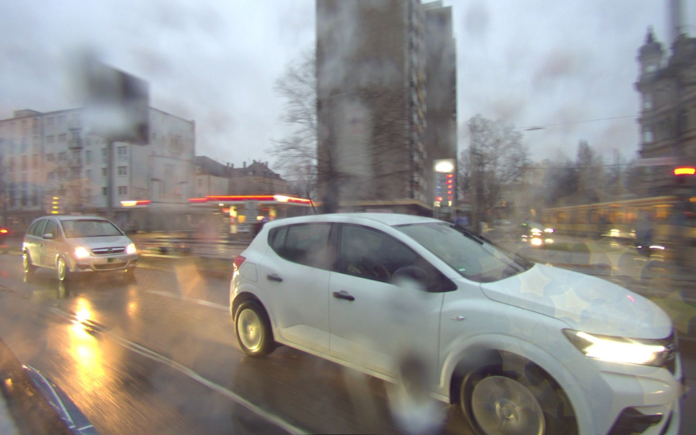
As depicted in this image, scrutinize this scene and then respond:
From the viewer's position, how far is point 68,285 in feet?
29.9

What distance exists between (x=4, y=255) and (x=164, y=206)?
36.9 ft

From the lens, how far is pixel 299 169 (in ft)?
97.7

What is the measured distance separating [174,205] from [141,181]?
126cm

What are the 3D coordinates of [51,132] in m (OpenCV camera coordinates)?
(-45.42, -12.67, 56.41)

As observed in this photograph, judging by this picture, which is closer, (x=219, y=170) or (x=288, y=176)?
(x=219, y=170)

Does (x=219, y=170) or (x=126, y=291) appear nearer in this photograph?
(x=126, y=291)

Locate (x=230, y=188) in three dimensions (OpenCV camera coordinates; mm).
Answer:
(-4129, -1001, 13326)

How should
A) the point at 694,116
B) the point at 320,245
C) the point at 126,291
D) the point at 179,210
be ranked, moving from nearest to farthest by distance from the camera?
the point at 320,245
the point at 126,291
the point at 179,210
the point at 694,116

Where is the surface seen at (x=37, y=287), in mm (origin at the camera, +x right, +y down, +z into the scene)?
(-6813, 1553, 8085)

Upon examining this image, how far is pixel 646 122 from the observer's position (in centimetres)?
4202

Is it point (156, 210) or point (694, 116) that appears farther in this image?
point (694, 116)

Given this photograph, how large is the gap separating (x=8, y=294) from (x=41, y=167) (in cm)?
6496

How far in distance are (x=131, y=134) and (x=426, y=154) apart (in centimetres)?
1202

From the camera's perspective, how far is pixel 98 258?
965cm

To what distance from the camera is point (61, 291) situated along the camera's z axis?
9081 mm

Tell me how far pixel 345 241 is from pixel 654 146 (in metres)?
52.4

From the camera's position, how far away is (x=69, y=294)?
9097 mm

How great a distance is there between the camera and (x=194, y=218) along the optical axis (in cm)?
1298

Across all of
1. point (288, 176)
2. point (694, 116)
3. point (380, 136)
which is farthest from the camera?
point (694, 116)

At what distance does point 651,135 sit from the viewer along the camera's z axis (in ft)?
137

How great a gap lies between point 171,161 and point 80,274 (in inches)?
187

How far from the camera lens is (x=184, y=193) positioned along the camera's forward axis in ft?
42.6
